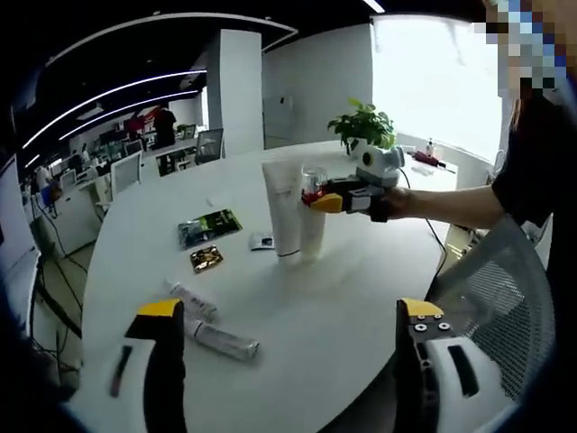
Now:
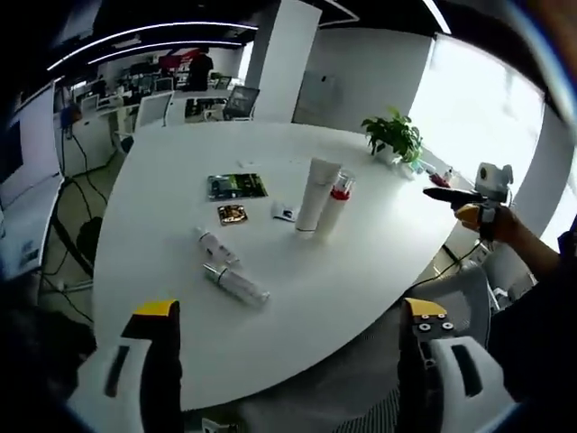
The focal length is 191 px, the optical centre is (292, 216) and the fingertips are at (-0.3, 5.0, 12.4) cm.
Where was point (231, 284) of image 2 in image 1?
[211, 339]
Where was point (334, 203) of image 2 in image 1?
[309, 210]
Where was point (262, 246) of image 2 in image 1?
[243, 286]
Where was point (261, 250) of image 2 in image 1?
[243, 291]
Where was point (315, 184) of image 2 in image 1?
[277, 193]
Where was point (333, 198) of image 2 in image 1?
[305, 205]
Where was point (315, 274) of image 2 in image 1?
[309, 303]
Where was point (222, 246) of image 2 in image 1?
[194, 298]
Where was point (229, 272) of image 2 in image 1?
[205, 327]
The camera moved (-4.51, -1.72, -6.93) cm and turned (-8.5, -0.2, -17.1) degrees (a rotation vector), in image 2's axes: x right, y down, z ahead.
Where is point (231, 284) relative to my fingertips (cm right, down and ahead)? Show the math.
Match in image 1: (211, 339)
Lens distortion: too large to triangulate
Depth ≈ 27.8 cm
Right of the camera ≈ -9.5 cm
Down from the camera ≈ 10.7 cm
Offset = (right, down, depth) − fingertips = (-9.5, 10.7, 27.8) − (-0.3, 5.0, 12.4) = (-9.2, 5.7, 15.4) cm
Would closing now pinch that exact spot? no
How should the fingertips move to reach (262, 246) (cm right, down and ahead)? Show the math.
Match in image 1: (243, 286)
Lens distortion: too large to triangulate
Depth ≈ 37.9 cm
Right of the camera ≈ -5.9 cm
Down from the camera ≈ 6.1 cm
Offset = (right, down, depth) − fingertips = (-5.9, 6.1, 37.9) − (-0.3, 5.0, 12.4) = (-5.6, 1.1, 25.5) cm
Would closing now pinch that exact spot? no
